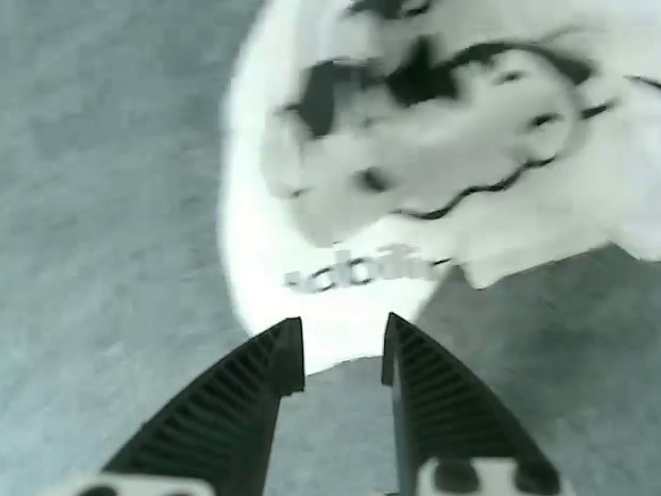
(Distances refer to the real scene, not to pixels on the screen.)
The straight-line distance between the point at column 563, row 276 and the point at column 531, row 201 is 0.040 m.
The white shirt located at column 441, row 174 and the point at column 390, row 452 are 0.146 m apart.
From the lens, the point at column 563, row 276 is about 0.227 m away.
Relative to the camera, the white shirt located at column 441, row 174 sits at a depth of 0.215 m.
The distance from the camera to the point at column 435, row 453 comes out to 0.082 m.
The 3D distance between the point at column 269, row 246 and the point at column 435, row 453 comes to 0.157 m.
Along the camera's viewing axis, the point at column 485, row 477 is 0.075 m out.
